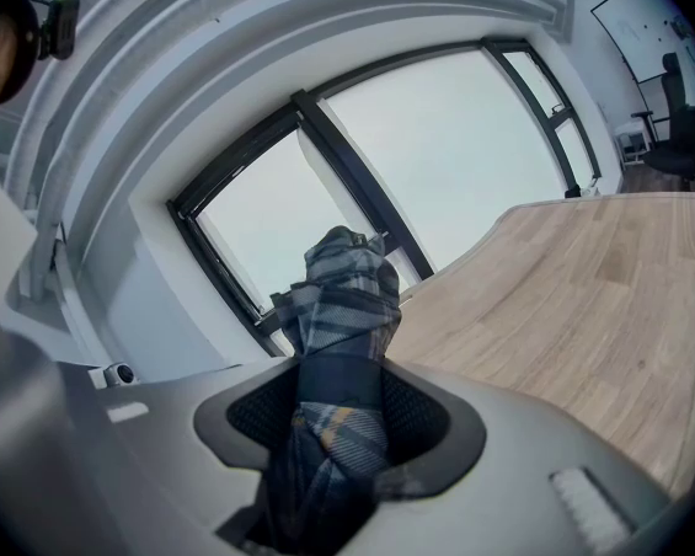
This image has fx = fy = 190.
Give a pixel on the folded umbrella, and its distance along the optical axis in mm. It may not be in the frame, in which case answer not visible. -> <345, 295>, 88 mm
